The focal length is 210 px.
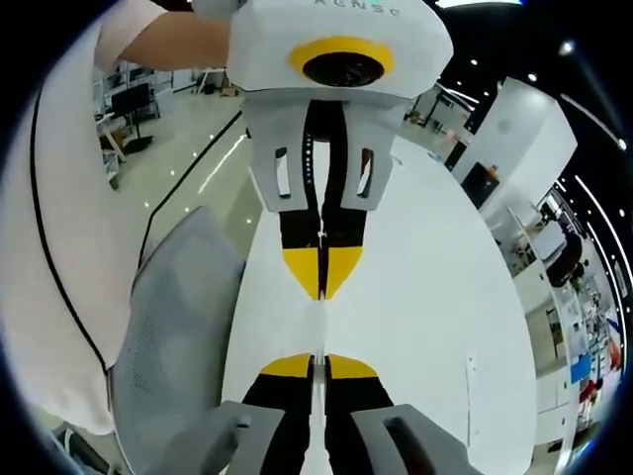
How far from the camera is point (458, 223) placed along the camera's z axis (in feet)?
2.660

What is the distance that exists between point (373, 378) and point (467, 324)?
23.57 inches

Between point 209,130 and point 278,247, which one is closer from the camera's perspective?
point 278,247

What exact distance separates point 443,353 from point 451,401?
0.432 ft

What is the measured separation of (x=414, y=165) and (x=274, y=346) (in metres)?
1.205

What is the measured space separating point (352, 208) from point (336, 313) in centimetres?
33.4

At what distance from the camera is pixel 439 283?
53.9 cm

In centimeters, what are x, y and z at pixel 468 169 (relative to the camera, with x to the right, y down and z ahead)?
(211.3, -118.7, 218.8)

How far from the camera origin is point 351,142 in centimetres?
8.9

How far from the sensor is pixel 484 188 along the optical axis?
1.838 meters

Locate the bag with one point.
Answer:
(318, 327)

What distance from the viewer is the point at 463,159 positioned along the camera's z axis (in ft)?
7.536

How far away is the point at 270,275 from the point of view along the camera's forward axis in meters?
0.420

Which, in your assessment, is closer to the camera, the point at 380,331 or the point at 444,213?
the point at 380,331

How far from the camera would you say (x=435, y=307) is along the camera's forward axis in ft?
1.581

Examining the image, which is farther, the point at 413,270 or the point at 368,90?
the point at 413,270

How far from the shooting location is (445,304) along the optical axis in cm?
49.8

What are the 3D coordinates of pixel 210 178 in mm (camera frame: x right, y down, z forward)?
(-1204, -847, 2005)
